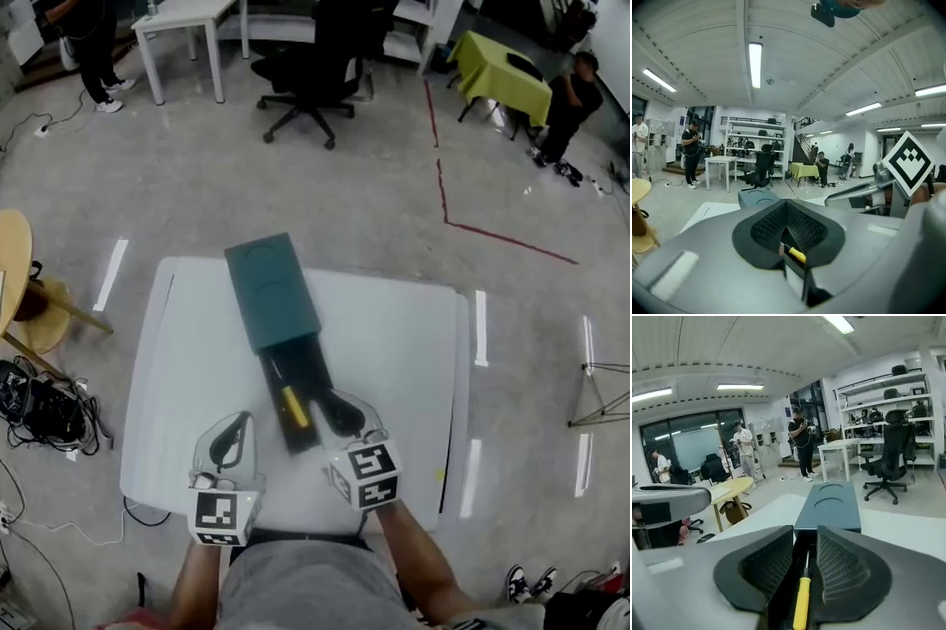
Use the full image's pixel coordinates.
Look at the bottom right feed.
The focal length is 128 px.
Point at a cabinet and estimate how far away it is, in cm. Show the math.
Location: (829, 503)
Edge pixels: (802, 508), (857, 505)
Size in pixels = sqrt((857 - 802)**2 + (508 - 505)**2) = 55 px
Real size ~ 14.6 cm
Depth = focal length * real size / size in pixels = 128 * 14.6 / 55 = 34.0 cm
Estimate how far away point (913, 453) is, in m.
1.630
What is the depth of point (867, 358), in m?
2.444
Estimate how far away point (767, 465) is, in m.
4.469
